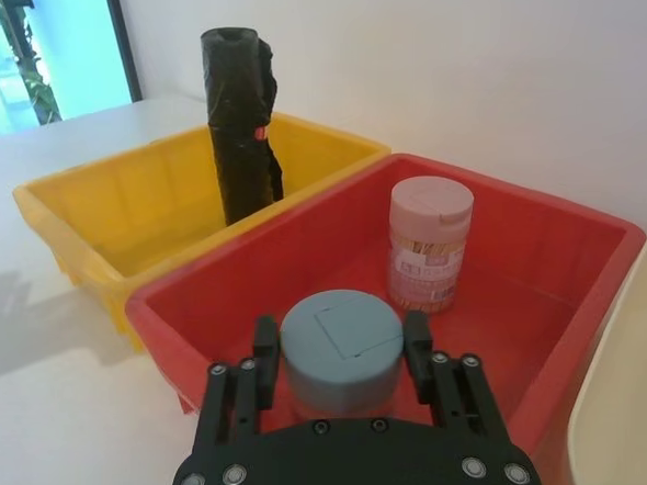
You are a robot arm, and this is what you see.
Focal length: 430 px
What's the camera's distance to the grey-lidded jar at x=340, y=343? 16.1 centimeters
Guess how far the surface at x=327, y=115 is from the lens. 51.1 centimeters
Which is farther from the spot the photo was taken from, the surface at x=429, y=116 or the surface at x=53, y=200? the surface at x=429, y=116
